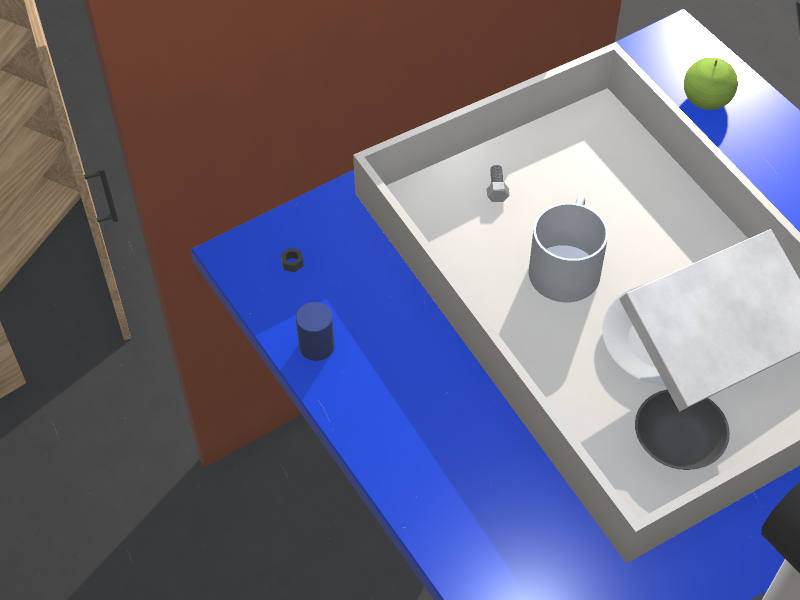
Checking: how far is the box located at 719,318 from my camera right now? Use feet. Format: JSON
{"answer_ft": 5.1}
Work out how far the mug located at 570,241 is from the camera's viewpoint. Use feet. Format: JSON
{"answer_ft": 5.6}
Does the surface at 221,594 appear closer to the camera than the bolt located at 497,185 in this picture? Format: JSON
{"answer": false}
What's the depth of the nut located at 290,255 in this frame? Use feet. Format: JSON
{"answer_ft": 5.6}
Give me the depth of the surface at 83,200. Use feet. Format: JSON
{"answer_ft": 7.3}
